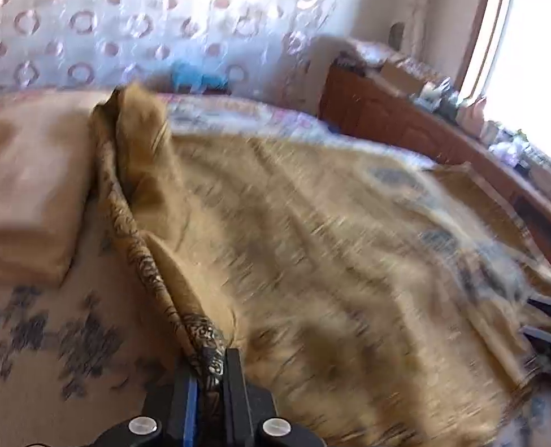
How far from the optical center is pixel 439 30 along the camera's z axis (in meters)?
1.765

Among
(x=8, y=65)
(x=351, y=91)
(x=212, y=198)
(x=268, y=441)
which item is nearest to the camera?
(x=268, y=441)

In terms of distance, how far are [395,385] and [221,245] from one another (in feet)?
0.435

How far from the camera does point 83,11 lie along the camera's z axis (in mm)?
1373

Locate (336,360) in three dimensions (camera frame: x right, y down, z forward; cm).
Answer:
(3.2, 6.7, 16.4)

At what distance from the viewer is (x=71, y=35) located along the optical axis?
142.0cm

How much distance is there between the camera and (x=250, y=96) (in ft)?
6.736

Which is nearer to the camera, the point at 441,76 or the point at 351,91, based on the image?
the point at 441,76

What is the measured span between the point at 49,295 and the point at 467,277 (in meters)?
0.298

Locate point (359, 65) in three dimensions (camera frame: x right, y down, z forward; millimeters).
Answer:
(545, -976, 1954)

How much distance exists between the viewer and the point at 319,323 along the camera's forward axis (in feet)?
0.594

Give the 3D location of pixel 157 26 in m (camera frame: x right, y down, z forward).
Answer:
(-0.577, -1.104, 1.616)

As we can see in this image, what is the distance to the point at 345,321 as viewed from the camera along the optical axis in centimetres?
18.6

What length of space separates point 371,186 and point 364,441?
10.46 inches

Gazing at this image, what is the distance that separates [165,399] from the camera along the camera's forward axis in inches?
3.06

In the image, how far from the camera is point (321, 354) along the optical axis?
165 millimetres

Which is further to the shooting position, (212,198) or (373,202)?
(373,202)

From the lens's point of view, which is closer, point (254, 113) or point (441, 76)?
point (254, 113)

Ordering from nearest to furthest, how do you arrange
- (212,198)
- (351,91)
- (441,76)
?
(212,198), (441,76), (351,91)

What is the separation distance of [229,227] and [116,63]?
1.842 m

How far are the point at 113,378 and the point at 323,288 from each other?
130mm

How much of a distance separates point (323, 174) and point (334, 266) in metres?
0.140

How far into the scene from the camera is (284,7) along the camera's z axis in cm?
178.8
